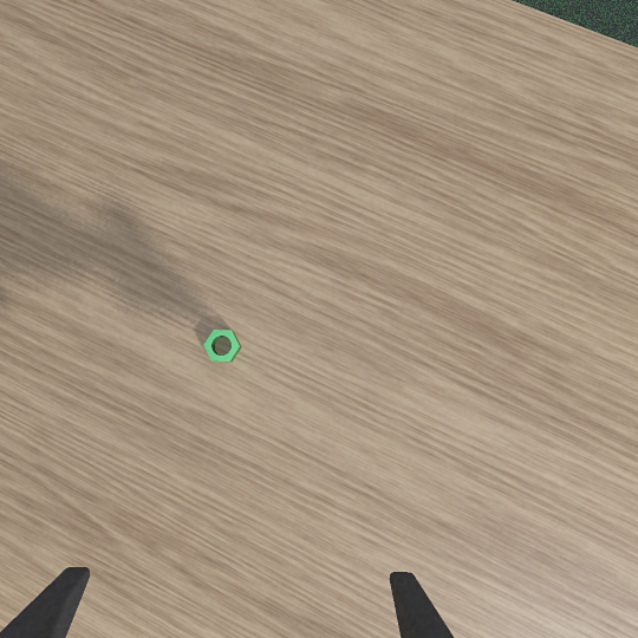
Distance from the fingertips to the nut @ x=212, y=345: 9.4 centimeters.
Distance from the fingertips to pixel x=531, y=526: 12.9 centimeters.
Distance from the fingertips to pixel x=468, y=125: 19.5 centimeters.
